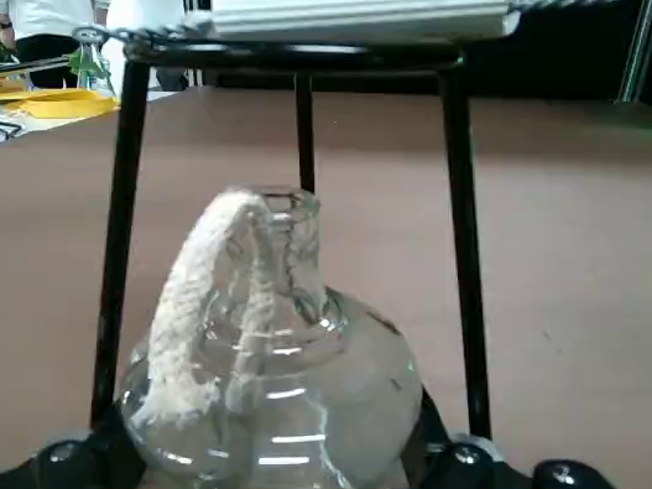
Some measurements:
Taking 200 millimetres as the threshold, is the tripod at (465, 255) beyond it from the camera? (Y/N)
N
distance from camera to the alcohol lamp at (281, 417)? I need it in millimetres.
105 millimetres
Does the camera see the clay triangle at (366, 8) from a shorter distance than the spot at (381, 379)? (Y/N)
Y
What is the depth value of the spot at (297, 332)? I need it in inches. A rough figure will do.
4 inches
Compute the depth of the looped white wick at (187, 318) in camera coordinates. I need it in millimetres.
104 millimetres
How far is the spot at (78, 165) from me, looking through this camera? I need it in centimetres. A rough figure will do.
50 centimetres
